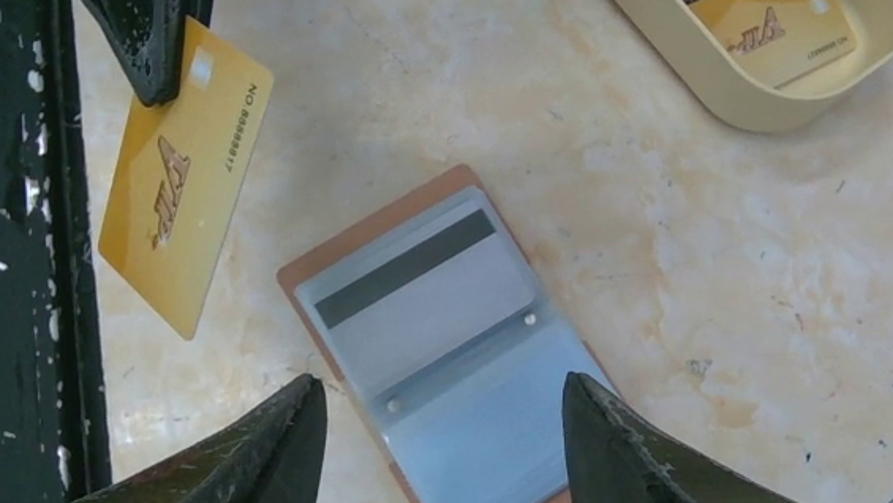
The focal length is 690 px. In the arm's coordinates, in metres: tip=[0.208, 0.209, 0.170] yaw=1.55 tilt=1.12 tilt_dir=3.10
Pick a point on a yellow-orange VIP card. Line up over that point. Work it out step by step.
Yellow-orange VIP card: at (188, 138)
Going straight down, the gripper lands at: (433, 431)
Gap right in the picture ≈ -0.073 m
Gap up in the picture ≈ 0.074 m
Picture right, in the arm's axes = (cos(yaw), sin(yaw)) = (cos(1.55), sin(1.55)) = (0.021, 1.000)
Picture up, in the arm's axes = (-sin(yaw), cos(yaw)) = (-1.000, 0.021)
Move = gap right × picture right + gap up × picture up = -0.073 × (0.021, 1.000) + 0.074 × (-1.000, 0.021) = (-0.076, -0.071) m
New position = tip + move = (0.208, 0.209) + (-0.076, -0.071) = (0.132, 0.138) m
Distance to move = √((-0.076)² + (-0.071)²) = 0.104 m
Lined up before moving (within 0.02 m)? 0.104 ≥ 0.02, so no
